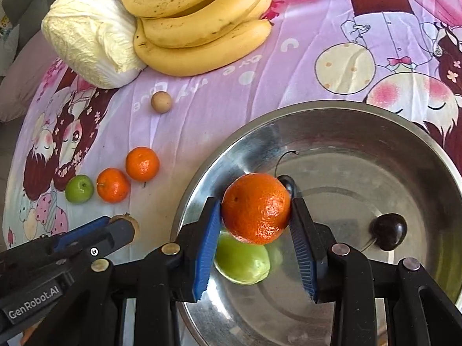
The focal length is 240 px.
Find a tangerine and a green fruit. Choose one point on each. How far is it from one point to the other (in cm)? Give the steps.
Tangerine: pixel (255, 204), depth ~ 10.8 cm
Green fruit: pixel (79, 190), depth ~ 24.6 cm
Offset across the image ~ 22.6 cm
Depth offset = 24.6 - 10.8 = 13.8 cm
Total distance = sqrt(offset across the image**2 + depth offset**2) = sqrt(22.6**2 + 13.8**2) = 26.5 cm
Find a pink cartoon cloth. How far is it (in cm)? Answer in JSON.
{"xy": [416, 40], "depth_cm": 19.7}
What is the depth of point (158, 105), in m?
0.253
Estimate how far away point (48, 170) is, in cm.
32.5
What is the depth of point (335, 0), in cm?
25.0
